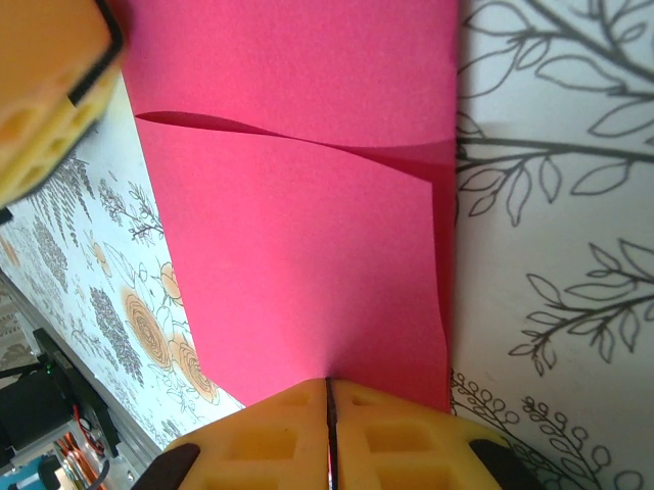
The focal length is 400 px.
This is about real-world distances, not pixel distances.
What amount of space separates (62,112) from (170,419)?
0.17 meters

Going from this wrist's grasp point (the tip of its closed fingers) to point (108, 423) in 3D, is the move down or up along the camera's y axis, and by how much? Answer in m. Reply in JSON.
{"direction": "down", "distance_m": 0.127}

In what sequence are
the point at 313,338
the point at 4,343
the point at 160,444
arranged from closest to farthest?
the point at 313,338 < the point at 160,444 < the point at 4,343

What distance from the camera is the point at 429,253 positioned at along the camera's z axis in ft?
0.20

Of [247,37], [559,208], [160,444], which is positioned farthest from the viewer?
[160,444]

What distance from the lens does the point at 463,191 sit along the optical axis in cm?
5.4

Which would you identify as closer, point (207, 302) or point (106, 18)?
point (106, 18)

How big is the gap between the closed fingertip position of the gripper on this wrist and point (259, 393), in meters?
0.04

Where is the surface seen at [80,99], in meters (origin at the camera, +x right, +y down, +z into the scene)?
(-0.060, -0.035, 0.094)

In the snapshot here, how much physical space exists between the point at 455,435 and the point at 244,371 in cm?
7.2

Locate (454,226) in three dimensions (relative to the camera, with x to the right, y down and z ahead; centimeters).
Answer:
(1.8, -0.3, 5.7)

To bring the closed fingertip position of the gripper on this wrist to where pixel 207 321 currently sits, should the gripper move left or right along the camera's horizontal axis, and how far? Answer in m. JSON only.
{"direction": "left", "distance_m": 0.039}

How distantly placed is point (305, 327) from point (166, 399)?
5.85 inches

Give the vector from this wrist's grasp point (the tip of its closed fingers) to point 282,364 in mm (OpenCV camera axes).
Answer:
(-13, -5, 9)

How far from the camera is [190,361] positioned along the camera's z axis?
0.15 meters

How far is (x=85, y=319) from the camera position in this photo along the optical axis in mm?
269

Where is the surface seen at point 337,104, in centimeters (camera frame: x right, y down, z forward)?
(0.1, -2.1, 6.1)

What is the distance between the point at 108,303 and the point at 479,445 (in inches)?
8.00

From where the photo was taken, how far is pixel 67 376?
1.280 ft

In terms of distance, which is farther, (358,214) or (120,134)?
(120,134)

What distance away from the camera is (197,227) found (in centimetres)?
10.6

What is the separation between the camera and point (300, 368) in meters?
0.10

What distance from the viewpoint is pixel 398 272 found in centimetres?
6.5

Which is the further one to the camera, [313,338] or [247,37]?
[313,338]

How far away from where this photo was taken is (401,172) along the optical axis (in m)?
0.06
